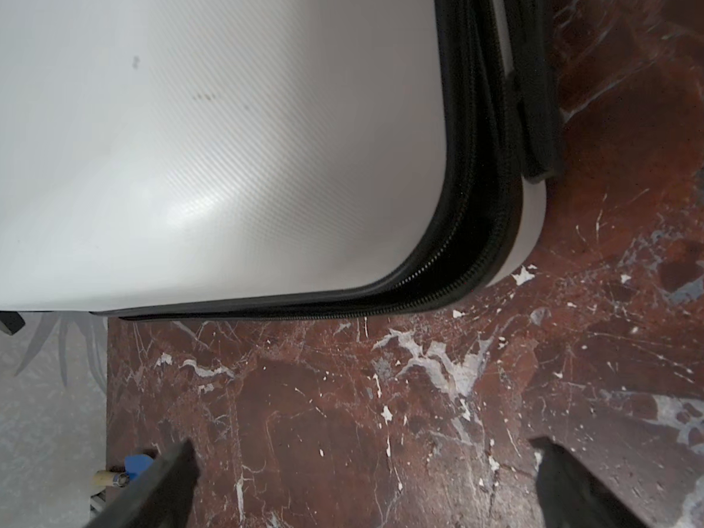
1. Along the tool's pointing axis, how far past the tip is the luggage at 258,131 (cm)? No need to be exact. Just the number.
4
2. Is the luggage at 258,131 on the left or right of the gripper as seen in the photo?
left
